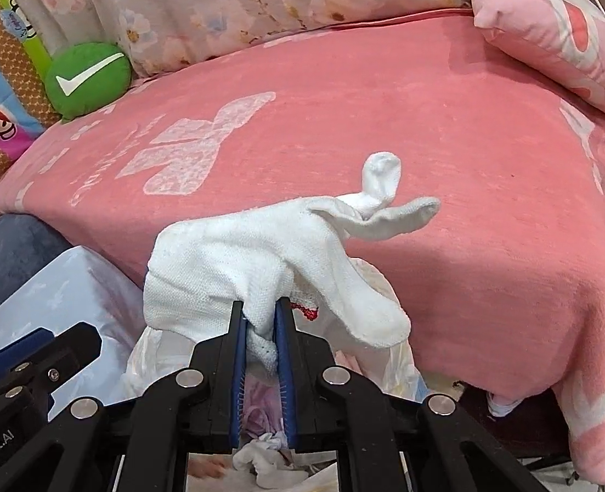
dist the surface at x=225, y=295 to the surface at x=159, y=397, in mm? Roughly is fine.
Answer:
About 58 mm.
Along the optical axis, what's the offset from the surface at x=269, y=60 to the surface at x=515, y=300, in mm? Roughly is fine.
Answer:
About -444 mm.
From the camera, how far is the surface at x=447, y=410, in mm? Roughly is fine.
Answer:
About 68 mm.
